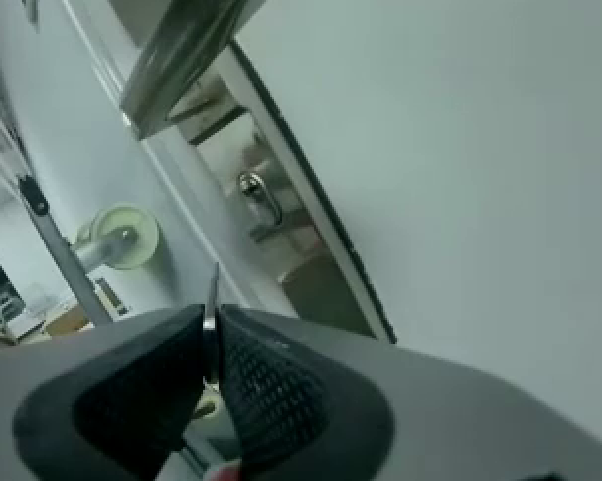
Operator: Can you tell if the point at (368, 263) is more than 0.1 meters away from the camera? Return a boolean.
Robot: True
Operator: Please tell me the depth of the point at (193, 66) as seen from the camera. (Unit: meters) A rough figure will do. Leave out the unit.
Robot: 0.08
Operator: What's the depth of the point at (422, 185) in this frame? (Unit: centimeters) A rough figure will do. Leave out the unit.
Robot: 14
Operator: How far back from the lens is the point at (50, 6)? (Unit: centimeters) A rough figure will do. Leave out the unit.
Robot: 28
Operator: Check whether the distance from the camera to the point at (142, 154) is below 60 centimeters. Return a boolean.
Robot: True
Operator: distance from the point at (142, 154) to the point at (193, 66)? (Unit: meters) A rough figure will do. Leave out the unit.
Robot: 0.33
